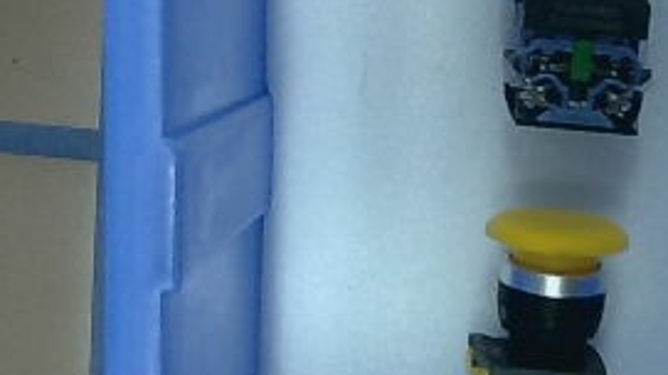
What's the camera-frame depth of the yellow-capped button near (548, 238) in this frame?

29.4cm

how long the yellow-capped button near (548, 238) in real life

3.4cm

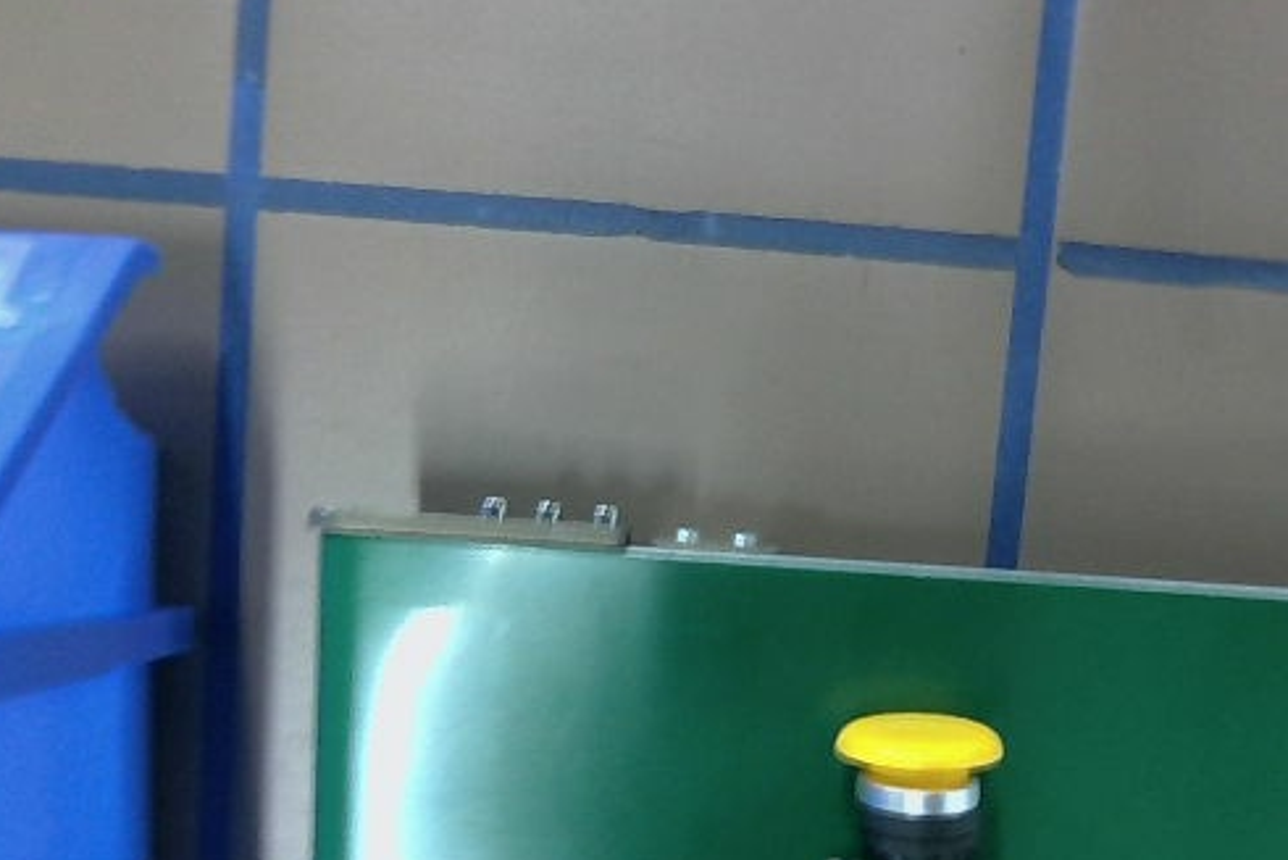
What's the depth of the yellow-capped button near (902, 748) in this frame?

30.2cm

